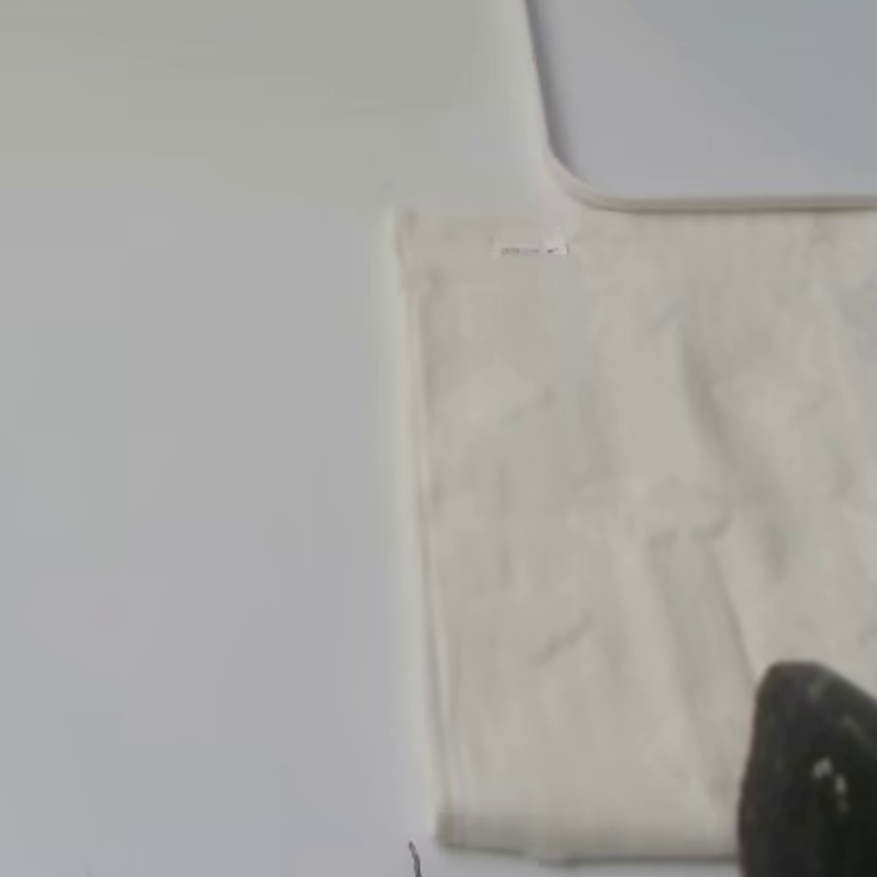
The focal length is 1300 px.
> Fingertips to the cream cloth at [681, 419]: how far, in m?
0.358
